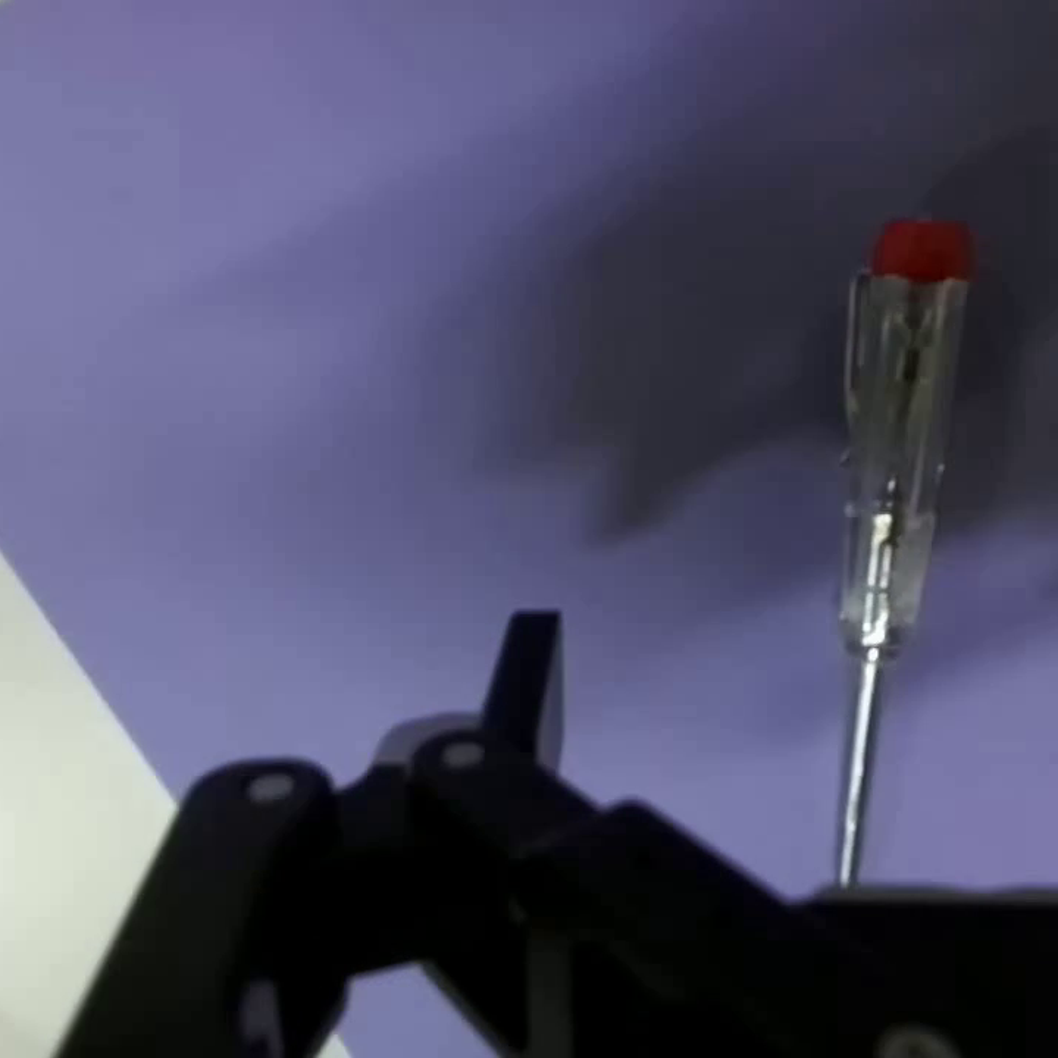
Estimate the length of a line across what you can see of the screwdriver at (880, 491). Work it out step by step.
True span ≈ 10.1 cm
Endpoints: (842, 769), (918, 220)
Span in pixels = √((918 − 842)² + (769 − 220)²) = 554 px
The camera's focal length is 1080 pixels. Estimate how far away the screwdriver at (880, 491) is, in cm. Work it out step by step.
Distance from the camera = focal length × true span / span in pixels = 1080 × 10.1 / 554 = 19.7 cm
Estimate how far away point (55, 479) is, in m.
0.201
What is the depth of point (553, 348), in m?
0.190
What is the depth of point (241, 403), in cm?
19.5
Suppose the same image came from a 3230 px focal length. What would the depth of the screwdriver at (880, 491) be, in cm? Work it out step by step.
Distance from the camera = focal length × true span / span in pixels = 3230 × 10.1 / 554 = 58.9 cm
